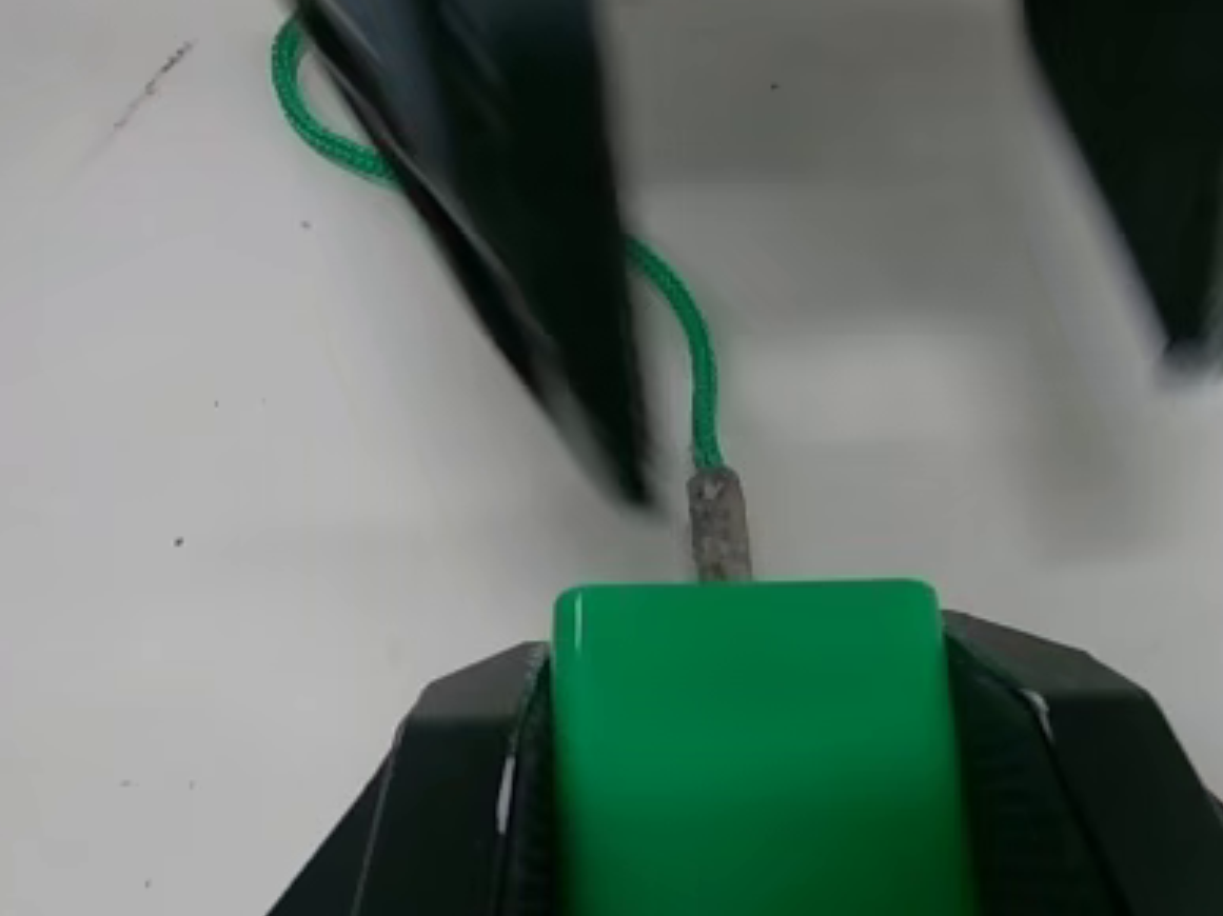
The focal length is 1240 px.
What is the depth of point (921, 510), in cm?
12.0
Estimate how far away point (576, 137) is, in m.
0.075
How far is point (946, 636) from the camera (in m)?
0.088
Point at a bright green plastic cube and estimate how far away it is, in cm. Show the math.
Pixel: (756, 731)
Edge pixels: (559, 815), (957, 805)
Span in the image = √((957 - 559)² + (815 - 805)²) = 398 px
True span ≈ 2.6 cm
Depth = focal length · true span / span in the image = 1240 · 2.6 / 398 = 8.1 cm
